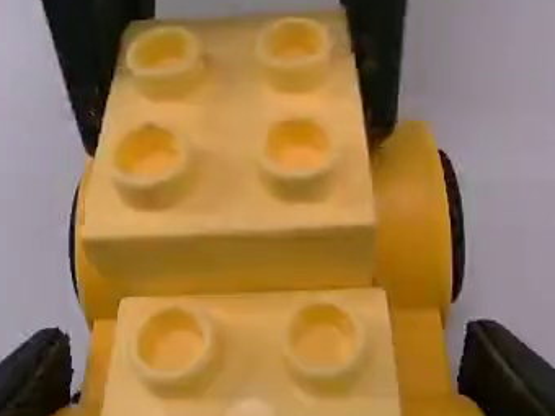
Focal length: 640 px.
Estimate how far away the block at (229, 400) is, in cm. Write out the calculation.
Actual size ≈ 3.2 cm
Edges: (105, 400), (399, 400)
Size in the image = 399 − 105 = 294 px
Depth = focal length × actual size / size in the image = 640 × 3.2 / 294 = 7.0 cm
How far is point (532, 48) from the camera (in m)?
0.156
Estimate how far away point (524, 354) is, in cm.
7.8
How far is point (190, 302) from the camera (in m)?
0.074
